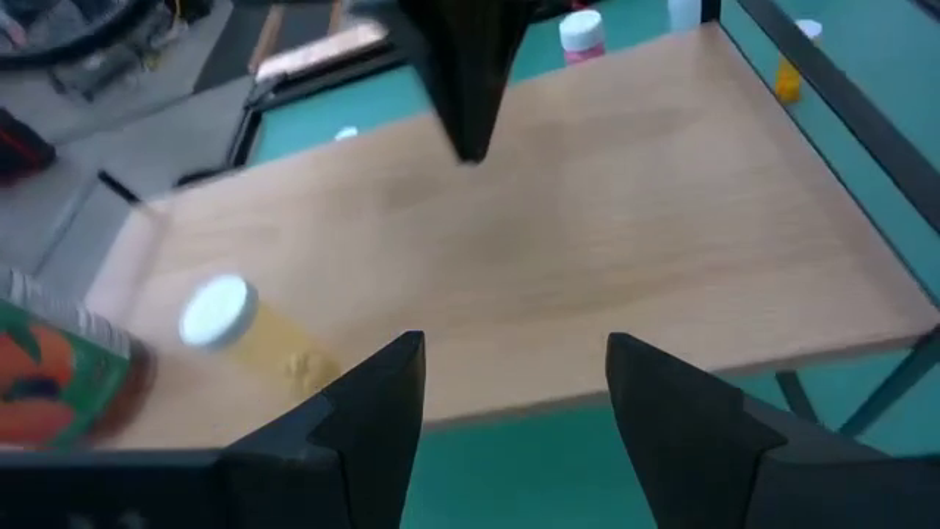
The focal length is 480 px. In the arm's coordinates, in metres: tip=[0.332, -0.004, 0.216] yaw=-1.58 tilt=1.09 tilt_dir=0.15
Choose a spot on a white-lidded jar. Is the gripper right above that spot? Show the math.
White-lidded jar: pixel (582, 24)
Going straight down, the gripper lands at: (561, 450)
Error right in the picture ≈ 0.059 m
Error up in the picture ≈ 0.393 m
Picture right, in the arm's axes = (cos(yaw), sin(yaw)) = (cos(-1.58), sin(-1.58)) = (-0.009, -1.000)
Picture up, in the arm's axes = (-sin(yaw), cos(yaw)) = (1.000, -0.009)
Move = error right · picture right + error up · picture up = 0.059 · (-0.009, -1.000) + 0.393 · (1.000, -0.009) = (0.392, -0.063) m
New position = tip + move = (0.332, -0.004) + (0.392, -0.063) = (0.724, -0.067) m
Distance to move = √(0.392² + (-0.063)²) = 0.397 m
Lined up (within 0.02 m)? 0.397 ≥ 0.02, so no
